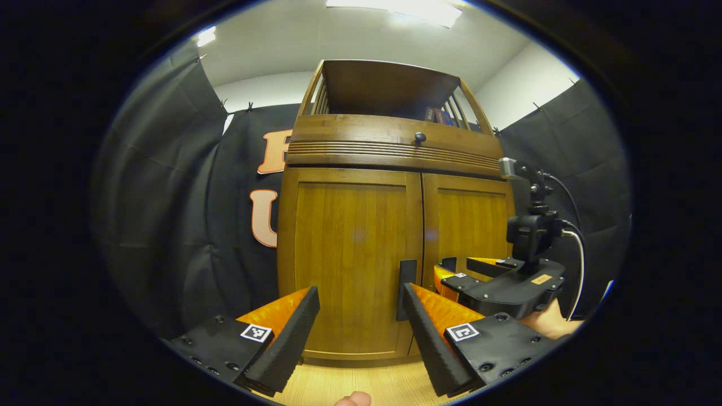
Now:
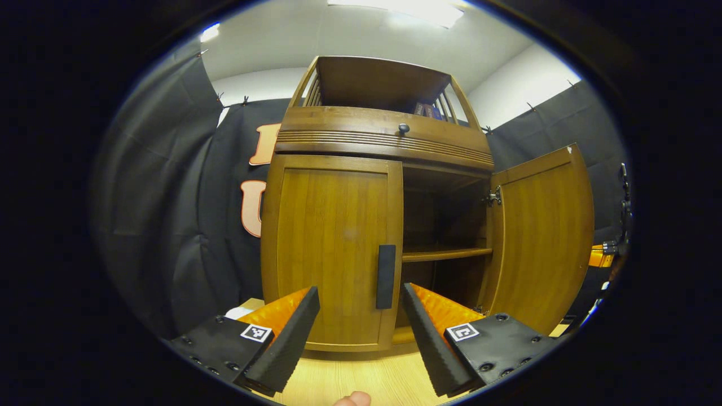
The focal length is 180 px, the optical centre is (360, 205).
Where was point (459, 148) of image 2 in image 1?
[475, 156]
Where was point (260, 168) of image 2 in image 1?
[269, 176]
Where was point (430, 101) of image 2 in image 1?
[439, 105]
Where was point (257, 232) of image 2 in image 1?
[270, 243]
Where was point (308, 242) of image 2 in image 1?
[327, 258]
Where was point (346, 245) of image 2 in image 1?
[366, 260]
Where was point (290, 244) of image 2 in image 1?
[308, 260]
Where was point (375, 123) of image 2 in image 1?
[390, 132]
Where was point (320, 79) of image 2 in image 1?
[326, 84]
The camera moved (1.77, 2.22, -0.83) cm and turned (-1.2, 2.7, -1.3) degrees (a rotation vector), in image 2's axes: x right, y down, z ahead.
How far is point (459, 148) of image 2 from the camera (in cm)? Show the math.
Same point in image 1: (475, 156)
Lens distortion: too large to triangulate
Depth: about 36.3 cm
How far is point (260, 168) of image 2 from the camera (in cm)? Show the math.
Same point in image 1: (269, 176)
Lens distortion: too large to triangulate
Depth: about 82.8 cm
